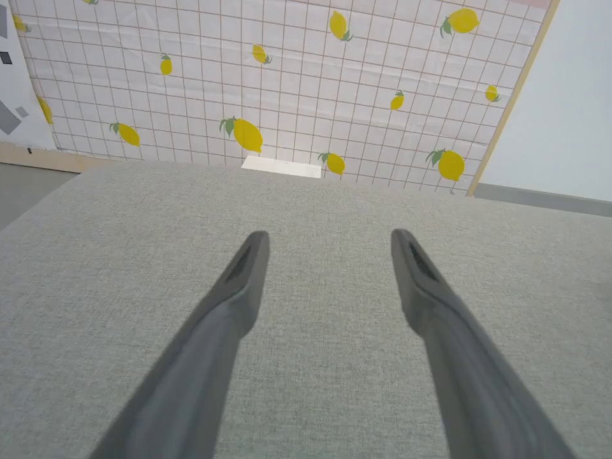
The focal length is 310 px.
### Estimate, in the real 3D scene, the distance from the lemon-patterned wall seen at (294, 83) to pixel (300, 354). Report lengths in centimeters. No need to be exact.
~74 cm.

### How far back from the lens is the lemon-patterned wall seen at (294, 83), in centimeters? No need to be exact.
~79 cm.

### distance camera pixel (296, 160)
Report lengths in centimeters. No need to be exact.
~91 cm.

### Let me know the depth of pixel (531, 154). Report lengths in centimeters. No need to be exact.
~103 cm.

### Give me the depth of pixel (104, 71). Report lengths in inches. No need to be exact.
~31 in.

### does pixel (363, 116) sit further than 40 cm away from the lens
Yes.

